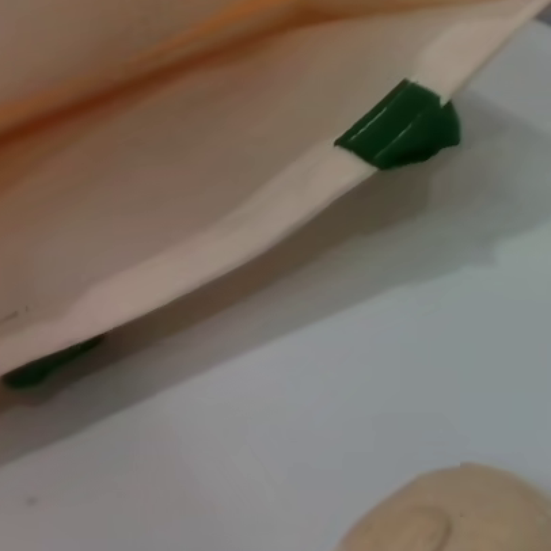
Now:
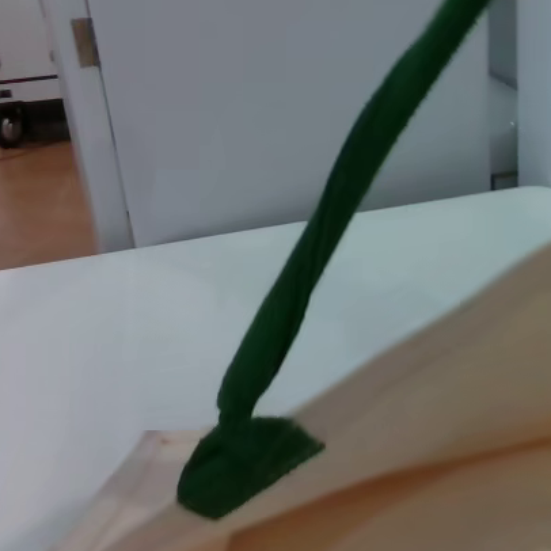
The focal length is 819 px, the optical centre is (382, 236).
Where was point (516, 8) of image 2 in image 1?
out of view
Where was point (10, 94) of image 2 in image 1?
out of view
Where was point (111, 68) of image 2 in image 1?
out of view
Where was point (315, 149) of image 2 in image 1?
out of view
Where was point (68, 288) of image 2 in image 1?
out of view
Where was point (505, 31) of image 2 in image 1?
out of view
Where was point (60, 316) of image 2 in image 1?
out of view
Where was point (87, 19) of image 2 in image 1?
out of view
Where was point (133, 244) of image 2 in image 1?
out of view
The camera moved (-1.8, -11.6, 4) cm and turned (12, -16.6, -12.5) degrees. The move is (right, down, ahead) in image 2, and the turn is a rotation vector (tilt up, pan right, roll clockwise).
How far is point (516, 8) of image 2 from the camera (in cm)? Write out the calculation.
Match in image 1: out of view, so can't triangulate
Estimated depth ≈ 88.0 cm
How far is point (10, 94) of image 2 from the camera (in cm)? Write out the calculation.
Match in image 1: out of view, so can't triangulate
Estimated depth ≈ 297.0 cm
